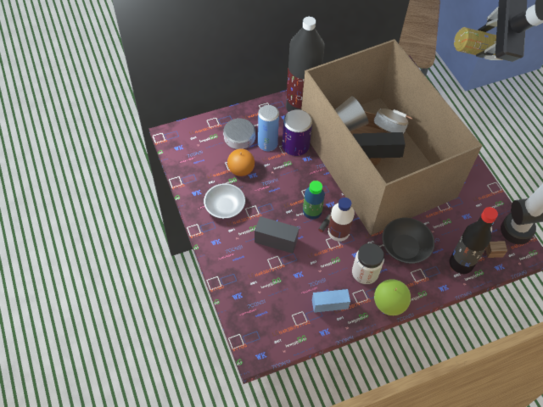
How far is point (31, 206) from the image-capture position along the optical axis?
8.792 feet

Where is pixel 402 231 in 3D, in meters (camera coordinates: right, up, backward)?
(0.324, -0.068, -1.622)

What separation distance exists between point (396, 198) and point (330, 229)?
18.1 cm

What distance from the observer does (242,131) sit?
1747 mm

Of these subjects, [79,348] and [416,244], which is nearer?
[416,244]

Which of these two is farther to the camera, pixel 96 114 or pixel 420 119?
pixel 96 114

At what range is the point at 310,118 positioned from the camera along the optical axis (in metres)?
1.679

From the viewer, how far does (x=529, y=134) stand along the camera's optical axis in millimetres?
2941

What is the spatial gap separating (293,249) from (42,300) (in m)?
1.294

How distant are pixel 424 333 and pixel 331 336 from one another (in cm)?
105.2

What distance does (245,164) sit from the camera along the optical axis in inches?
65.45

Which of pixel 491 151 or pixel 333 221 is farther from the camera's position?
pixel 491 151

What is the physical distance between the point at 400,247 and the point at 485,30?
0.609 meters

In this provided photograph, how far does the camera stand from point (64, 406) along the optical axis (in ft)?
7.384

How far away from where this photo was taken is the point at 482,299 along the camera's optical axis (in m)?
2.501

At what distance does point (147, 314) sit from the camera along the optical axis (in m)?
2.439

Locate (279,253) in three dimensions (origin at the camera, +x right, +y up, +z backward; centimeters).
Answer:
(2.0, -12.1, -159.1)

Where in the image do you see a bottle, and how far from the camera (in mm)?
(473, 242), 1454 mm
